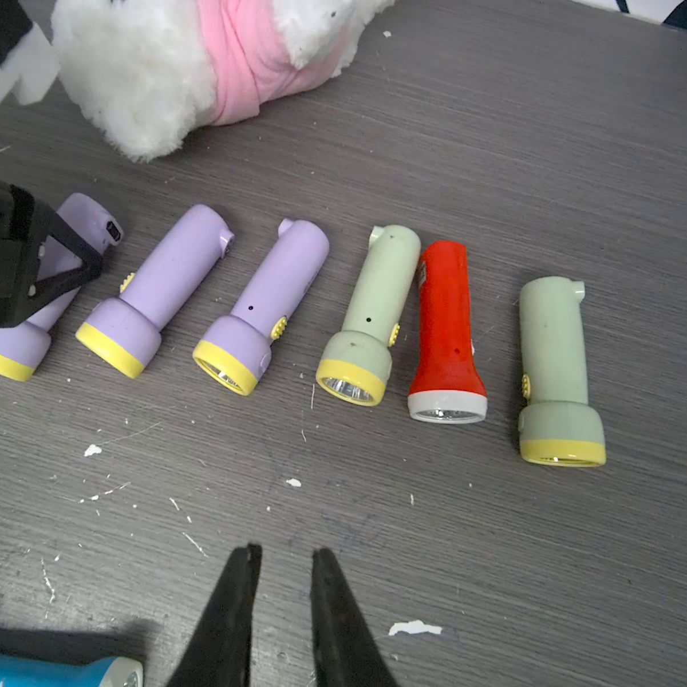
Taken left-right from the claw, the purple flashlight at 0,350 is located 180 mm left.
The approach-axis offset between the TCP and the small dark port at 114,230 is 224 mm.
The left/right displacement of the small dark port at 114,230 relative to the tool tip is 131 mm left.
Relative to where the jaws point in the wrist view, the small dark port at 114,230 is 33 mm up.
